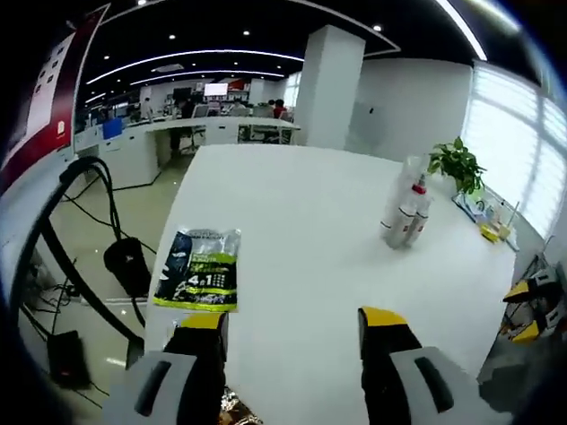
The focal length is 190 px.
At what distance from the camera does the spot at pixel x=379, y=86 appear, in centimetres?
249.7
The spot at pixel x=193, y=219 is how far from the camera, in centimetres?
34.7
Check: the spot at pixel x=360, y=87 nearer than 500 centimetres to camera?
yes
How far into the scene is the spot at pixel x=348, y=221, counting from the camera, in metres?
0.409
